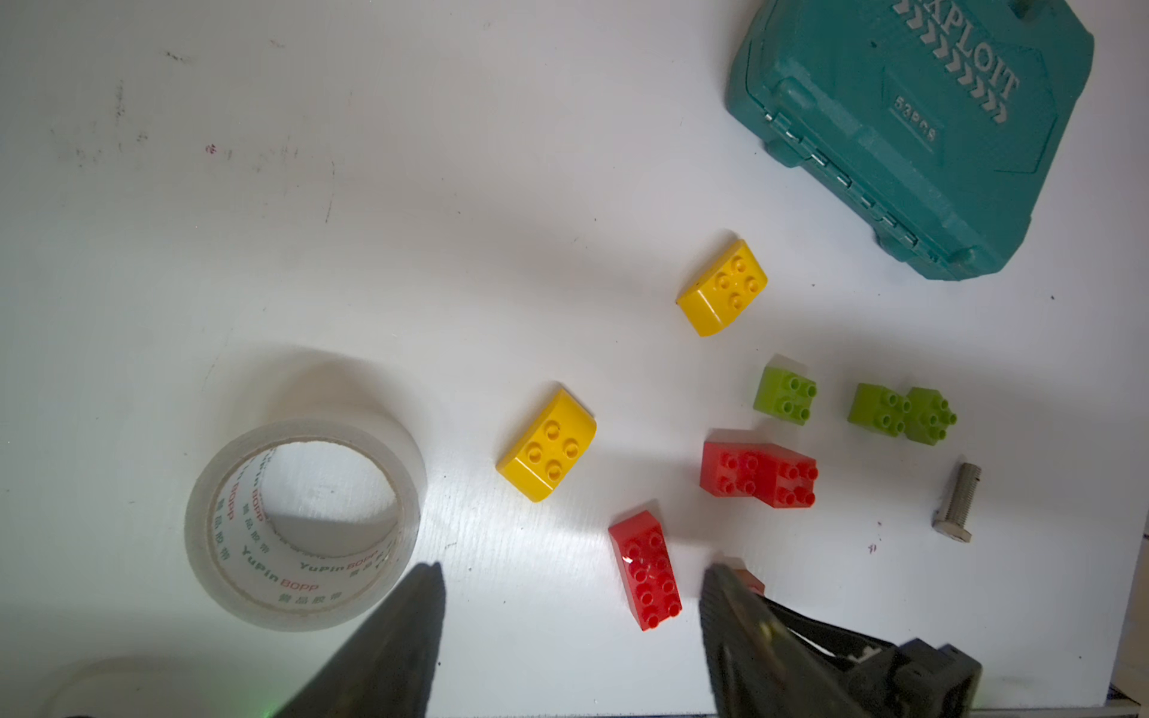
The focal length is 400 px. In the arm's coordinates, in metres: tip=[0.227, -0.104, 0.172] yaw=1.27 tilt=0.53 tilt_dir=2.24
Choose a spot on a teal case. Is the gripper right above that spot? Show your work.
Teal case: at (915, 98)
Spot straight below the gripper: (491, 435)
Error right in the picture ≈ 0.258 m
Error up in the picture ≈ 0.197 m
Picture right, in the arm's axes = (cos(yaw), sin(yaw)) = (cos(1.27), sin(1.27)) = (0.296, 0.955)
Picture up, in the arm's axes = (-sin(yaw), cos(yaw)) = (-0.955, 0.296)
Move = error right × picture right + error up × picture up = 0.258 × (0.296, 0.955) + 0.197 × (-0.955, 0.296) = (-0.112, 0.305) m
Goal = tip + move = (0.227, -0.104) + (-0.112, 0.305) = (0.115, 0.201) m
Length of the move = √((-0.112)² + 0.305²) = 0.325 m
Lined up (within 0.02 m)? 0.325 ≥ 0.02, so no
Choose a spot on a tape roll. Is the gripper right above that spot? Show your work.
Tape roll: at (289, 587)
Spot straight below the gripper: (491, 435)
Error right in the picture ≈ -0.101 m
Error up in the picture ≈ -0.059 m
Picture right, in the arm's axes = (cos(yaw), sin(yaw)) = (cos(1.27), sin(1.27)) = (0.296, 0.955)
Picture up, in the arm's axes = (-sin(yaw), cos(yaw)) = (-0.955, 0.296)
Move = error right × picture right + error up × picture up = -0.101 × (0.296, 0.955) + (-0.059) × (-0.955, 0.296) = (0.026, -0.114) m
Goal = tip + move = (0.227, -0.104) + (0.026, -0.114) = (0.253, -0.218) m
Length of the move = √(0.026² + (-0.114)²) = 0.117 m
Lined up (within 0.02 m)? 0.117 ≥ 0.02, so no
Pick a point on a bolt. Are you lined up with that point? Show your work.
Bolt: at (951, 525)
Spot straight below the gripper: (491, 435)
Error right in the picture ≈ 0.389 m
Error up in the picture ≈ -0.096 m
Picture right, in the arm's axes = (cos(yaw), sin(yaw)) = (cos(1.27), sin(1.27)) = (0.296, 0.955)
Picture up, in the arm's axes = (-sin(yaw), cos(yaw)) = (-0.955, 0.296)
Move = error right × picture right + error up × picture up = 0.389 × (0.296, 0.955) + (-0.096) × (-0.955, 0.296) = (0.207, 0.343) m
Goal = tip + move = (0.227, -0.104) + (0.207, 0.343) = (0.434, 0.239) m
Length of the move = √(0.207² + 0.343²) = 0.401 m
Lined up (within 0.02 m)? 0.401 ≥ 0.02, so no
